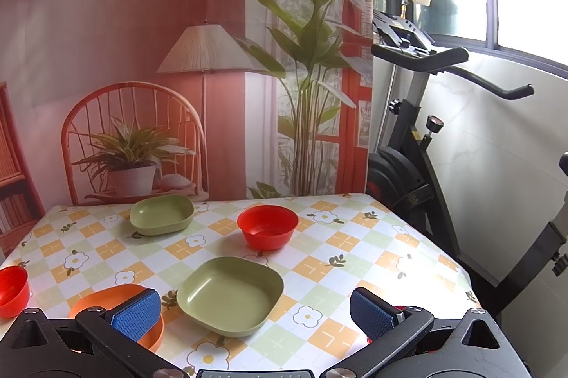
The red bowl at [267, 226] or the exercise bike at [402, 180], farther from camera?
the exercise bike

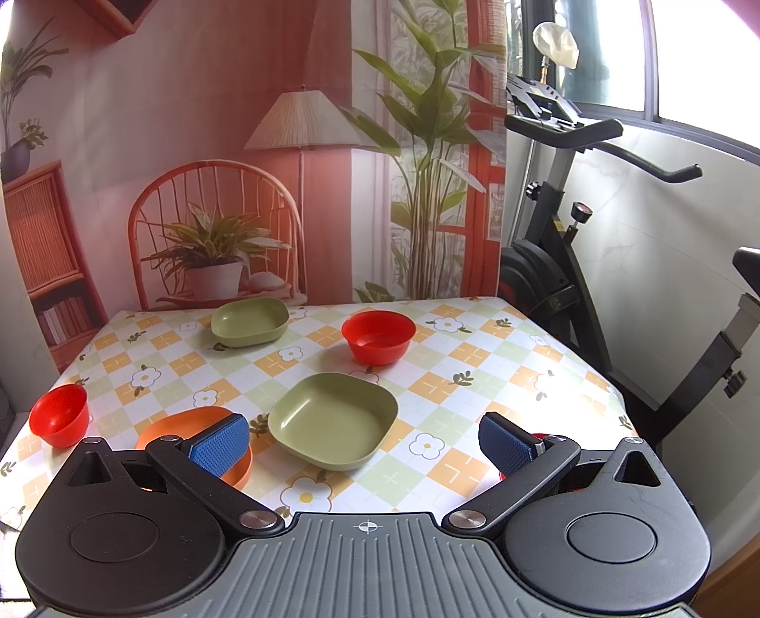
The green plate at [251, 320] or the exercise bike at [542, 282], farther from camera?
the exercise bike

